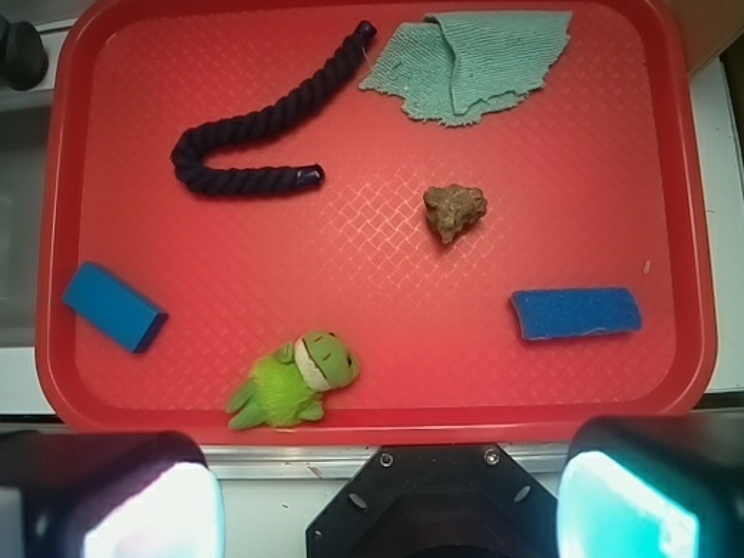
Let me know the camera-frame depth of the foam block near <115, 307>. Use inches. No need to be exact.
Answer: 11in
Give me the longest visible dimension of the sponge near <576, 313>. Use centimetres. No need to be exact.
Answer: 8cm
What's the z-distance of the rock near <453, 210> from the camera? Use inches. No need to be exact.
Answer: 11in
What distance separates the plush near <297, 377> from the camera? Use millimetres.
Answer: 259mm
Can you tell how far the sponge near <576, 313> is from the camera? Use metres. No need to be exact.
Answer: 0.28m
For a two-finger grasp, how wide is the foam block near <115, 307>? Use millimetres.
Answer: 33mm
